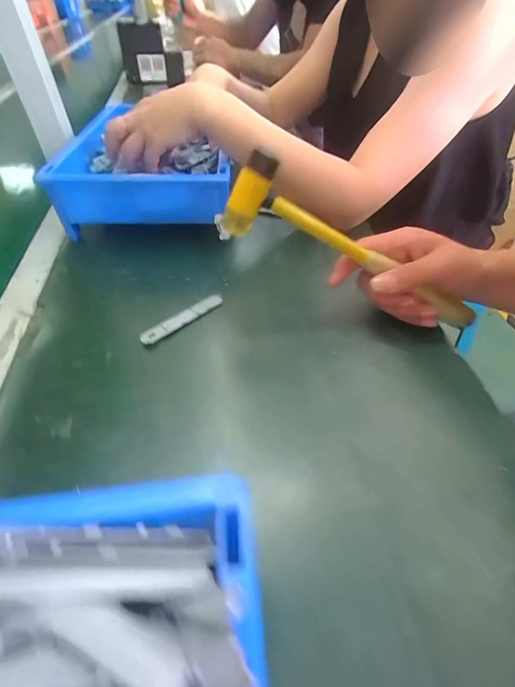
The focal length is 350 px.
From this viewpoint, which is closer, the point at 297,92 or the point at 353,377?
the point at 353,377

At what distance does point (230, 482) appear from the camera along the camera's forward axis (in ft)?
0.515

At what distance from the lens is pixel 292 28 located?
111.6cm

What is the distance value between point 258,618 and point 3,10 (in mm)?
615

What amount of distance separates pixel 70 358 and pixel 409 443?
294 mm

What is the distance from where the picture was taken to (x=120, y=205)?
0.400 meters

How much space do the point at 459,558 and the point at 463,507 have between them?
34mm

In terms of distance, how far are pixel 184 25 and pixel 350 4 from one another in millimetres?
998

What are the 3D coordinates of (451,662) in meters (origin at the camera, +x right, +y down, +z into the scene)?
(0.103, 0.169, 0.183)

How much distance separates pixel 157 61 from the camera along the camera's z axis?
1141mm

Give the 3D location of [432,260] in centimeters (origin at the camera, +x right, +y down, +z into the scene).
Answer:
(15.1, -7.2, 29.8)

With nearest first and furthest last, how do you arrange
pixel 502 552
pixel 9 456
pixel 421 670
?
pixel 421 670 < pixel 502 552 < pixel 9 456

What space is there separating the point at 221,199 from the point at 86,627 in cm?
39.2

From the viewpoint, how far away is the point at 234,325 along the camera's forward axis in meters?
0.364

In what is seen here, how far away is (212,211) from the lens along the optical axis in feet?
1.365

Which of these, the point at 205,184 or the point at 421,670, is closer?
the point at 421,670

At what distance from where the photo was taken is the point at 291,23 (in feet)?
3.674

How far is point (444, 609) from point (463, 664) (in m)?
0.023

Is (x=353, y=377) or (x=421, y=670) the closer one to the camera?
(x=421, y=670)

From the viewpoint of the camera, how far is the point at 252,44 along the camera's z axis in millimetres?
1288

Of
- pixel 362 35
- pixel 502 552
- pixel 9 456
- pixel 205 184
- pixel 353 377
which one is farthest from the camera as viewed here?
pixel 362 35

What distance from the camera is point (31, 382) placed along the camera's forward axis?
0.289 metres

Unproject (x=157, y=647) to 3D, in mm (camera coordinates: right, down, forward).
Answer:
(-32, 98, 112)
